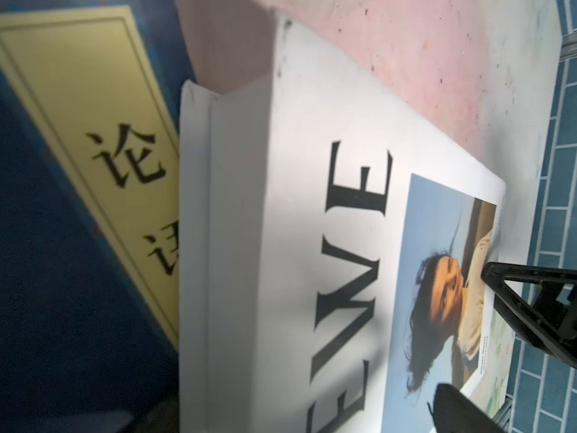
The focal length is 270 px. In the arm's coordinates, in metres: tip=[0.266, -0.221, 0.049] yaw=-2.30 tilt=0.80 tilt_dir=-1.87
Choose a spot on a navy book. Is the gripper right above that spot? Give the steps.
Navy book: at (38, 290)
Going straight down, the gripper lands at: (305, 398)
Offset right in the picture ≈ -0.061 m
Offset up in the picture ≈ 0.045 m
Picture right, in the arm's axes = (cos(yaw), sin(yaw)) = (cos(-2.30), sin(-2.30)) = (-0.666, -0.746)
Picture up, in the arm's axes = (-sin(yaw), cos(yaw)) = (0.746, -0.666)
Move = offset right × picture right + offset up × picture up = -0.061 × (-0.666, -0.746) + 0.045 × (0.746, -0.666) = (0.074, 0.016) m
New position = tip + move = (0.266, -0.221) + (0.074, 0.016) = (0.340, -0.205) m
Length of the move = √(0.074² + 0.016²) = 0.076 m
Lined up (within 0.02 m)? 0.076 ≥ 0.02, so no
